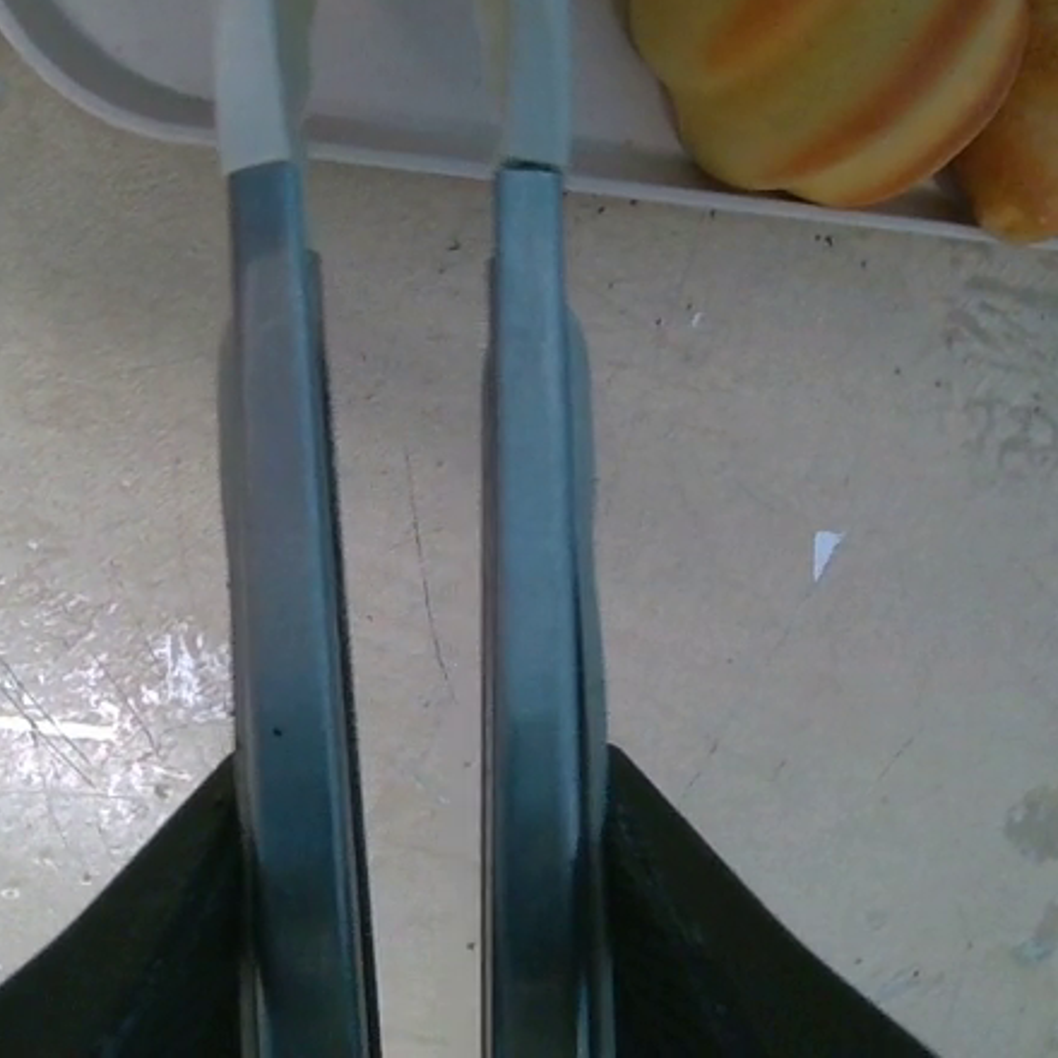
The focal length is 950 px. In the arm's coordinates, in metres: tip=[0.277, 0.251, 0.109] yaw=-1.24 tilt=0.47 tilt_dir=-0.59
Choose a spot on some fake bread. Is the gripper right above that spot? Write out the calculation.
Fake bread: pixel (842, 27)
Spot straight below the gripper: (423, 796)
Offset right in the picture ~ 0.102 m
Offset up in the picture ~ 0.093 m
Picture right, in the arm's axes = (cos(yaw), sin(yaw)) = (cos(-1.24), sin(-1.24)) = (0.325, -0.946)
Picture up, in the arm's axes = (-sin(yaw), cos(yaw)) = (0.946, 0.325)
Move = offset right * picture right + offset up * picture up = 0.102 * (0.325, -0.946) + 0.093 * (0.946, 0.325) = (0.121, -0.066) m
New position = tip + move = (0.277, 0.251) + (0.121, -0.066) = (0.398, 0.185) m
Length of the move = sqrt(0.121**2 + (-0.066)**2) = 0.138 m
Lined up (within 0.02 m)? 0.138 >= 0.02, so no
